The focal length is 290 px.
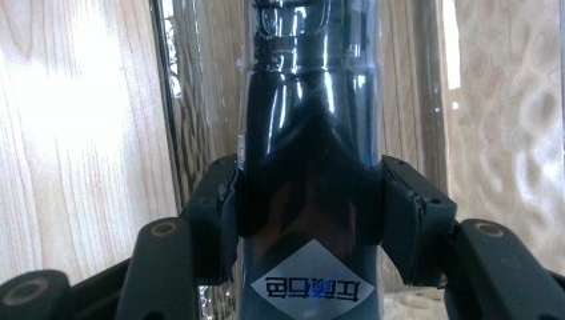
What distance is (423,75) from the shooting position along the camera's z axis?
0.181 meters

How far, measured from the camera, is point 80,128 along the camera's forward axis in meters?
0.172

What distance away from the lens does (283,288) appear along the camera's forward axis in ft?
0.281

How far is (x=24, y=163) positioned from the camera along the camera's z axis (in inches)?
6.74

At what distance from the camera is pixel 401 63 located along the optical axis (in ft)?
0.589

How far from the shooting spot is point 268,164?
8.3 cm

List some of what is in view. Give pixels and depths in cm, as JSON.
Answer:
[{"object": "diamond label", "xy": [311, 283], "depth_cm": 8.4}, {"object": "glossy dark bottle", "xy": [309, 134], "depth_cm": 8.0}]

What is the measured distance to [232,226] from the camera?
8.3 centimetres

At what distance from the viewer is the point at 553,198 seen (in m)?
0.123

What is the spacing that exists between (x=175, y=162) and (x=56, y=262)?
0.314 feet

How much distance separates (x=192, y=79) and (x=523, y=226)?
19.0 cm

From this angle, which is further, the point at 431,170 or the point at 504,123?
the point at 431,170

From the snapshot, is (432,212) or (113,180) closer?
(432,212)

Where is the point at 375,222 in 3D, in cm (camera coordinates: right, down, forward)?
(2.8, 1.9, 8.7)

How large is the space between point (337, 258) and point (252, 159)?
3.8cm

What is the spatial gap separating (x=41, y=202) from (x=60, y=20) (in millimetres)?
108

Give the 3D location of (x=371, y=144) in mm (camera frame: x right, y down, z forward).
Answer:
(26, -5, 85)

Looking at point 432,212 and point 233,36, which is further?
point 233,36
